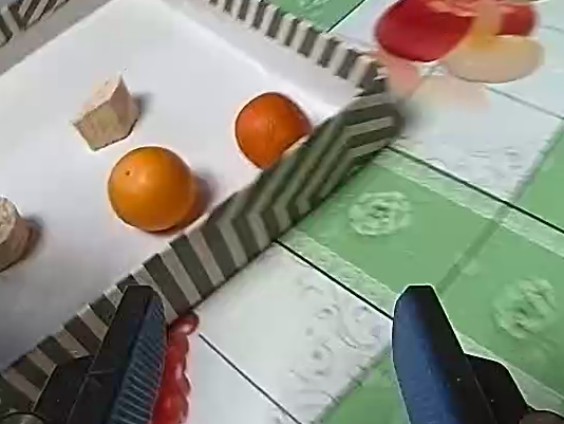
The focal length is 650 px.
For the orange located at (154, 192) to come early in a sideways sweep across the picture, which side should the sweep start on, right or left?
left
After flipping this image so left swaps with right, is the orange located at (154, 192) on the left or right?
right
